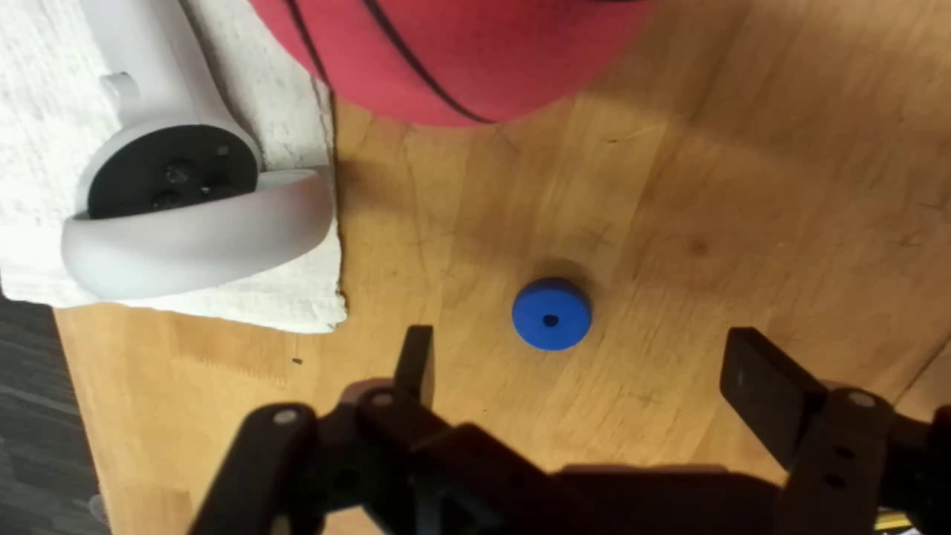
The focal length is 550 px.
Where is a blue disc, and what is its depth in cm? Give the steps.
Pixel: (553, 309)
Endpoints: (512, 314), (591, 314)
Apparent span = 591 - 512 = 79 px
Physical span ≈ 3.7 cm
Depth = focal length * physical span / apparent span = 550 * 3.7 / 79 = 25.8 cm
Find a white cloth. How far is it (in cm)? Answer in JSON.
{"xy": [57, 117], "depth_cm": 24.5}
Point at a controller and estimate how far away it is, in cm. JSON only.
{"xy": [189, 221], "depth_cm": 16.8}
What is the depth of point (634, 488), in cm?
9.2
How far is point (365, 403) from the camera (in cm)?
11.4
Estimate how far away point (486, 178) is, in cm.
23.9
